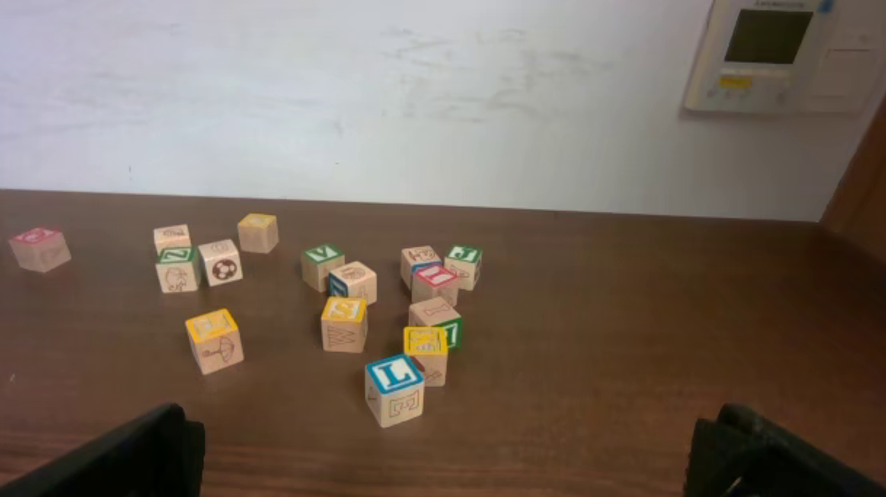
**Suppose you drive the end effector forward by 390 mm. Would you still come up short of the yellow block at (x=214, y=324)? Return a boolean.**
false

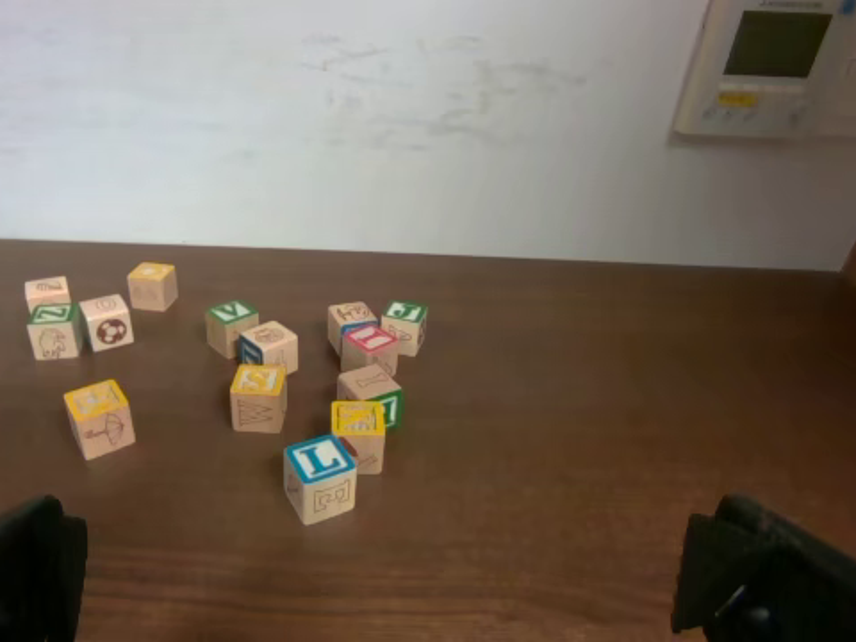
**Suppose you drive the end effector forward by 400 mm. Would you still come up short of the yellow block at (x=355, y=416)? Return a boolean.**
false

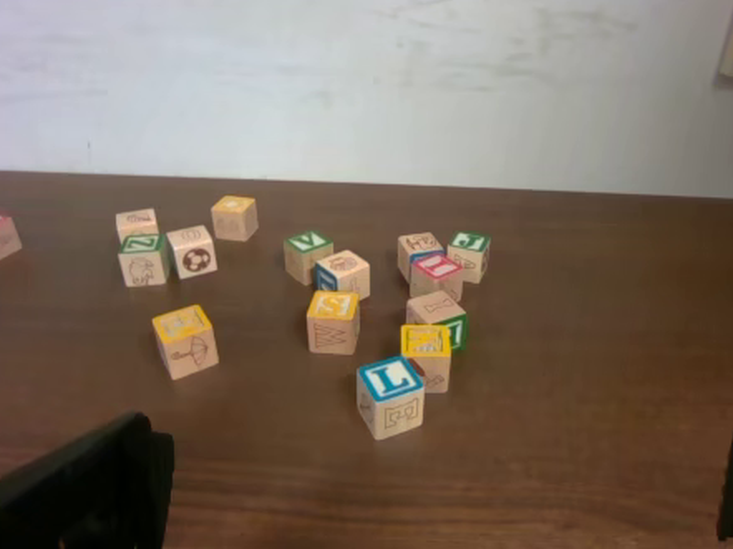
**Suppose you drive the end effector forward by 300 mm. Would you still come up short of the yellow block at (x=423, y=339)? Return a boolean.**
false

